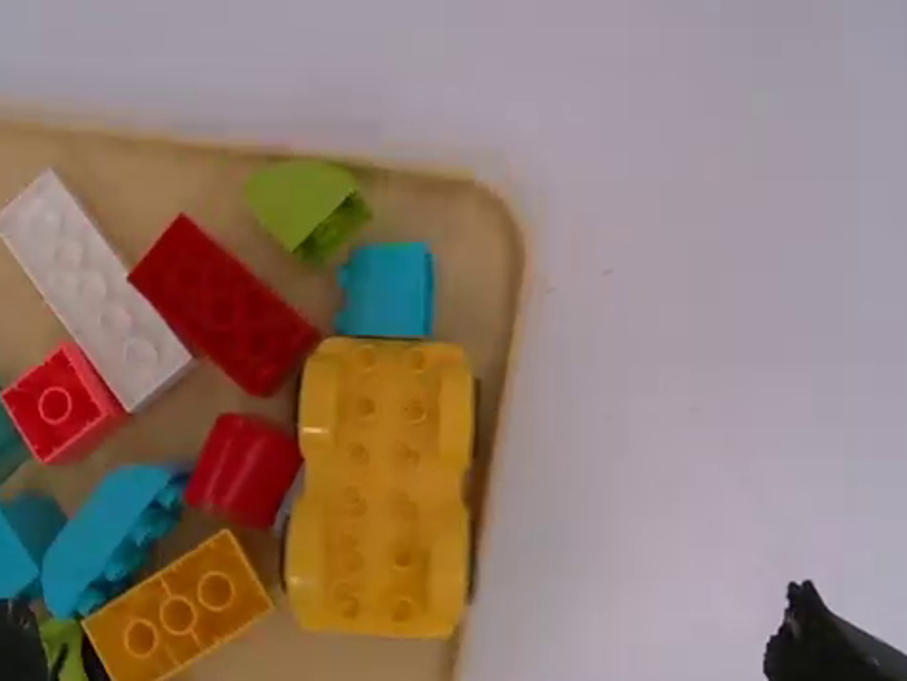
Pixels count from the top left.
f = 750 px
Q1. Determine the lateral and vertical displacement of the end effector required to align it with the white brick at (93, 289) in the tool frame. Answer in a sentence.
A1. In the gripper's frame, pointing the fingers straight at the white brick at (93, 289) calls for a shift of 119 mm to the left and 26 mm down.

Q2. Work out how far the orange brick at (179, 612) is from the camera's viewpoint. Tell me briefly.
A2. 262 mm.

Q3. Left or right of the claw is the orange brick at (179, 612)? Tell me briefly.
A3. Looks like left.

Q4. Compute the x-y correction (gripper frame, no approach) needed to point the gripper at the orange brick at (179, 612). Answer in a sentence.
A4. Aligning the claw with the orange brick at (179, 612) in the gripper frame takes 77 mm to the left and 118 mm down.

